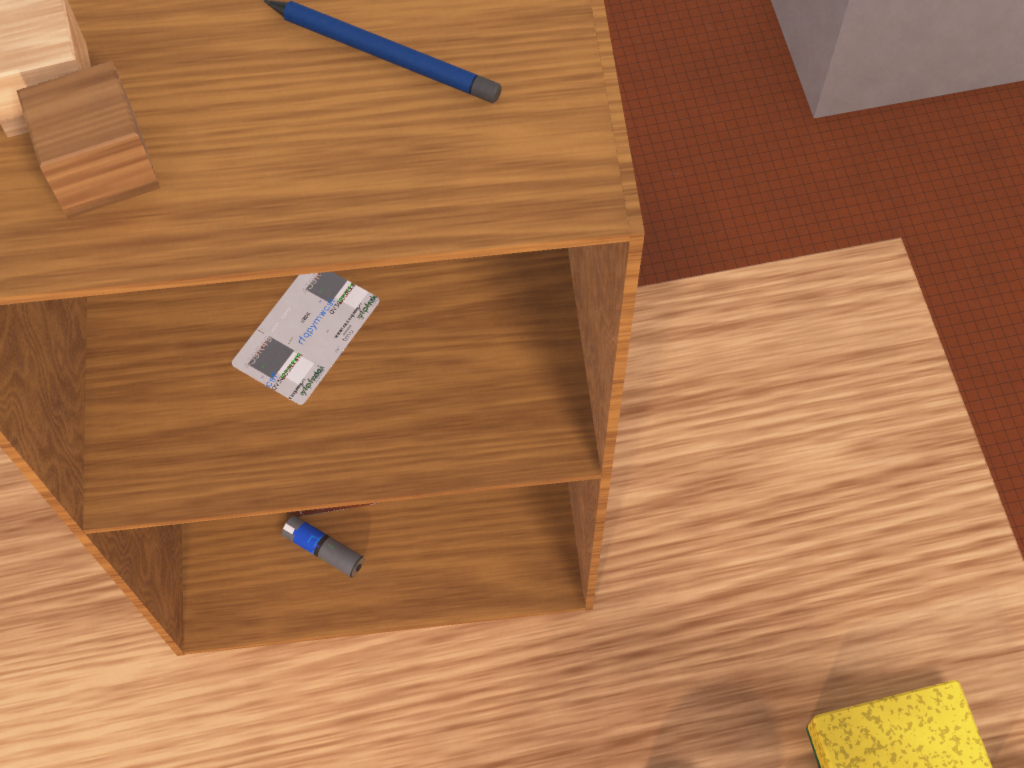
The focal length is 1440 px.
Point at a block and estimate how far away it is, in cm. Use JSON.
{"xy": [87, 139], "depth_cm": 57.8}
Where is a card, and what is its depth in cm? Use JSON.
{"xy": [305, 334], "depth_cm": 88.9}
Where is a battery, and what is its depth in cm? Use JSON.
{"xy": [323, 546], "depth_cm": 109.6}
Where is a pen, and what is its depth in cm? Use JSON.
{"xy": [388, 50], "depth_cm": 63.6}
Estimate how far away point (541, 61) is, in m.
0.643
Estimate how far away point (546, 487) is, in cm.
113.4
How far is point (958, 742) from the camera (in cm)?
101.8
